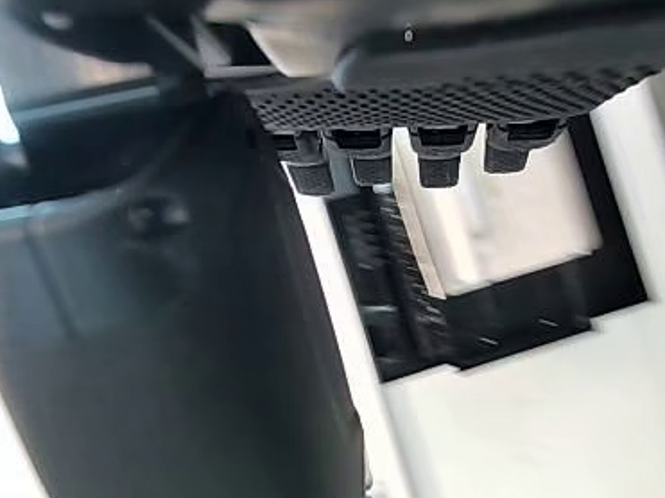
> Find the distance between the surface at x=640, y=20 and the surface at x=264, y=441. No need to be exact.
My estimate is 6 cm.
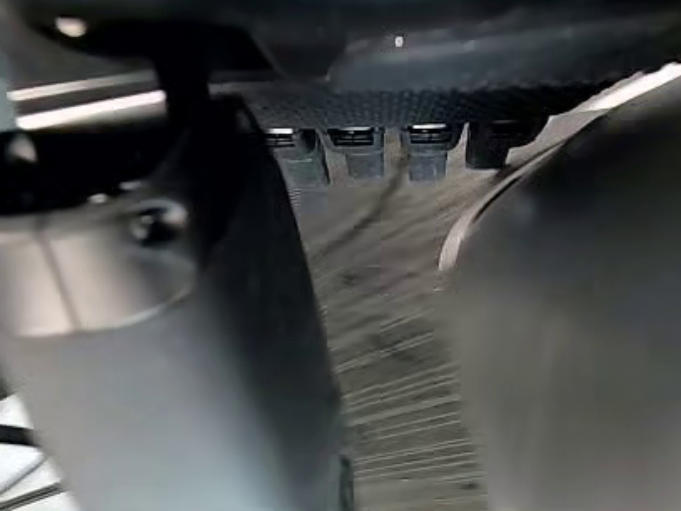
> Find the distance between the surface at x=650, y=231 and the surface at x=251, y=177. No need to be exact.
My estimate is 7 cm.
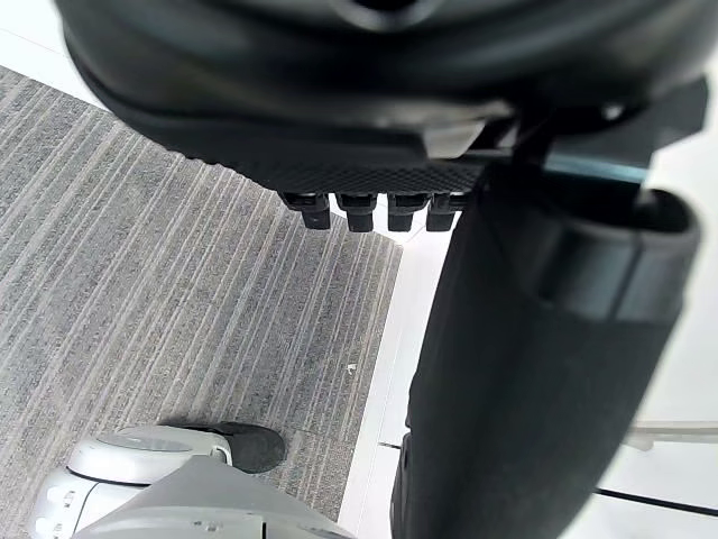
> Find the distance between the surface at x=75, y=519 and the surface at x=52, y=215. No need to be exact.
My estimate is 51 cm.
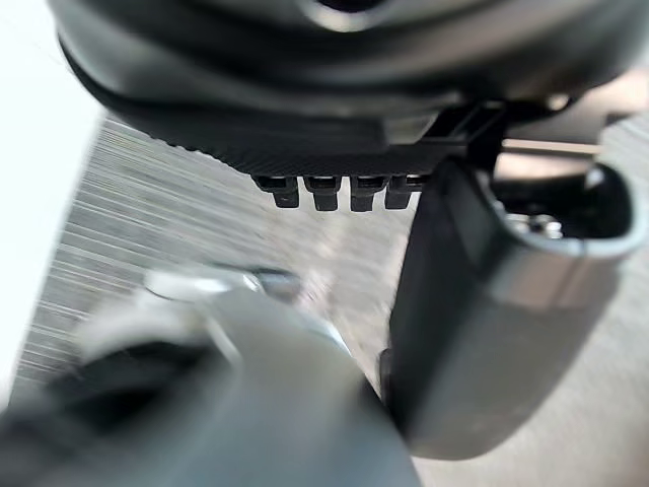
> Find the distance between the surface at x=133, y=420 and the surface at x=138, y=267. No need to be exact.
My estimate is 61 cm.
